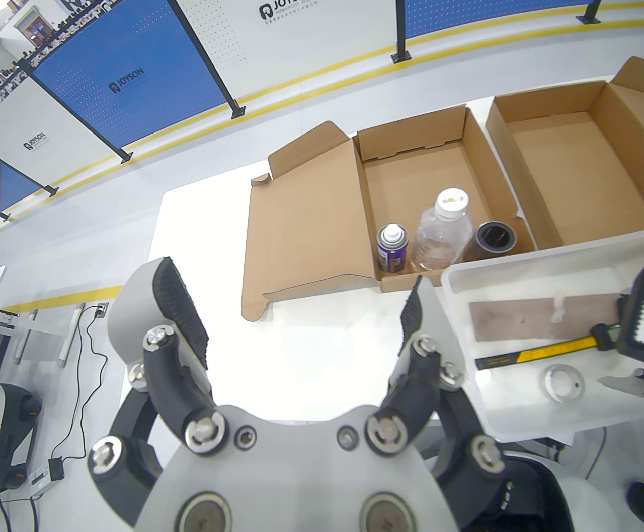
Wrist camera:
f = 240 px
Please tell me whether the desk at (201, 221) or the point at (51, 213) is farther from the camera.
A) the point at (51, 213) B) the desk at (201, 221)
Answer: A
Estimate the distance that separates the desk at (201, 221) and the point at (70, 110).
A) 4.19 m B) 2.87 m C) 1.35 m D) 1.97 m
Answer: B
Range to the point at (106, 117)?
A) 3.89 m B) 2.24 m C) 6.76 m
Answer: B
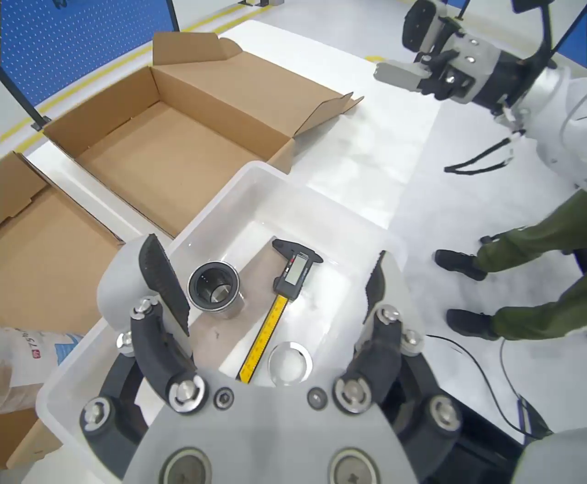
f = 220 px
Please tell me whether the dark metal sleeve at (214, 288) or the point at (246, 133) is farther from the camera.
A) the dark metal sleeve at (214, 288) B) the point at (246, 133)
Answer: B
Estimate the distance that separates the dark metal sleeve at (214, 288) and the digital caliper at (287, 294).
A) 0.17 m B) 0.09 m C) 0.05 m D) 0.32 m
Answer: B
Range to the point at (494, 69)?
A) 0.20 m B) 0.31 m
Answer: A
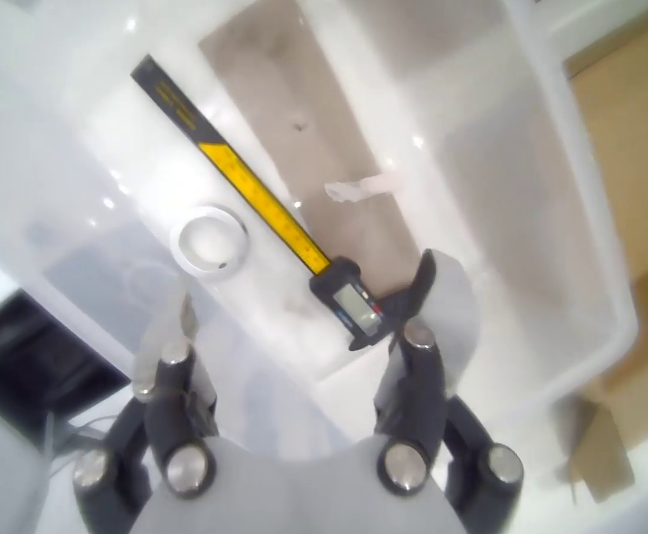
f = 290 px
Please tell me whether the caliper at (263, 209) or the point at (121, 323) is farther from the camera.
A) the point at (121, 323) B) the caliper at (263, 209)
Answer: B
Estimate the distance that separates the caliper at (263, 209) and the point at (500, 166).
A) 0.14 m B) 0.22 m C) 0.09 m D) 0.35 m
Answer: A
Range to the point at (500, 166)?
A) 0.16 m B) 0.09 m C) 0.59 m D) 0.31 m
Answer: A
